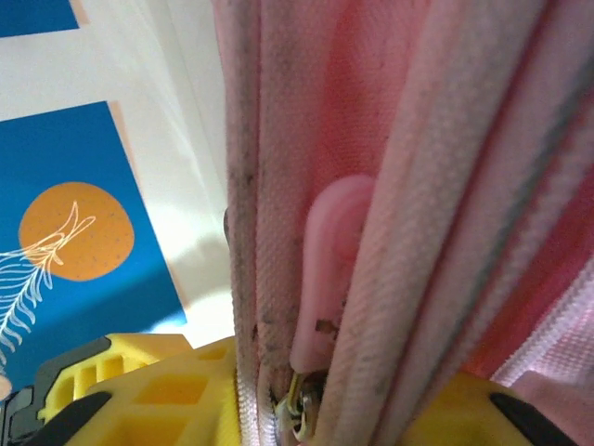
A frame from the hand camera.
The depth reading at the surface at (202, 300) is 70 centimeters.
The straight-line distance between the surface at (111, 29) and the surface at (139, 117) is 14 centimeters.
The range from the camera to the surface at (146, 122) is 61 centimeters.
